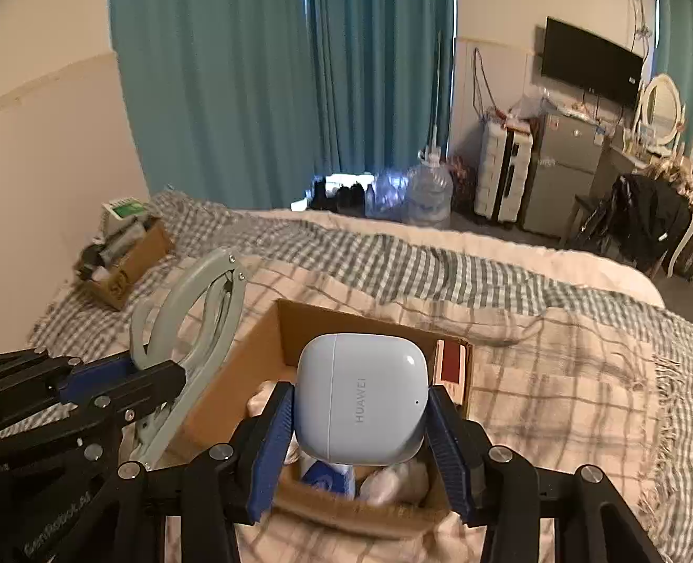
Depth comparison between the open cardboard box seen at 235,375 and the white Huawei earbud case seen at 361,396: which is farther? The open cardboard box
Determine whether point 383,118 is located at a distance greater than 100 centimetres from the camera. Yes
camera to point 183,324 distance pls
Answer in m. 0.405 metres
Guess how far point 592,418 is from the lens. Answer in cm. 27.9 centimetres
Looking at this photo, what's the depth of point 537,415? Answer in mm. 308 millimetres
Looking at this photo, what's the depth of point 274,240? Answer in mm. 574 millimetres
